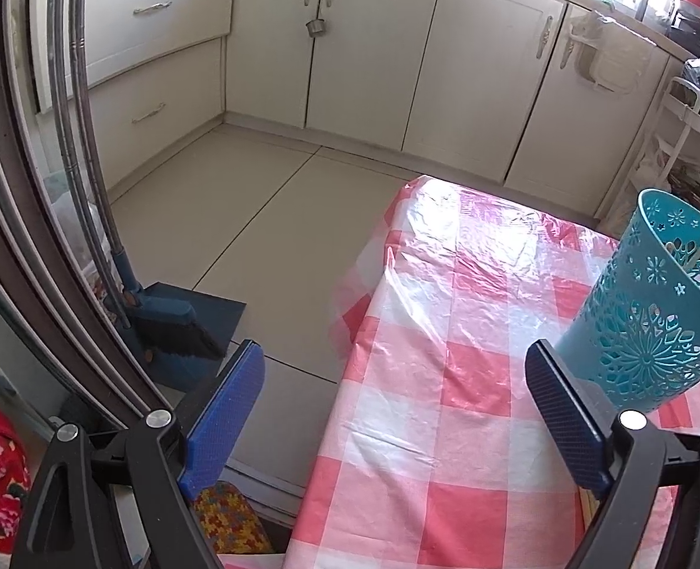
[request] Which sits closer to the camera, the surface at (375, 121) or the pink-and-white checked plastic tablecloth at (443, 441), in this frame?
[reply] pink-and-white checked plastic tablecloth at (443, 441)
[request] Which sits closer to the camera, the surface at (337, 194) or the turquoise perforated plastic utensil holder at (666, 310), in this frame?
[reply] turquoise perforated plastic utensil holder at (666, 310)
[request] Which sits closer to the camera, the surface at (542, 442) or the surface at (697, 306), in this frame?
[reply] surface at (697, 306)
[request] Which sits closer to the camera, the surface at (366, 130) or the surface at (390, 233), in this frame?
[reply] surface at (390, 233)
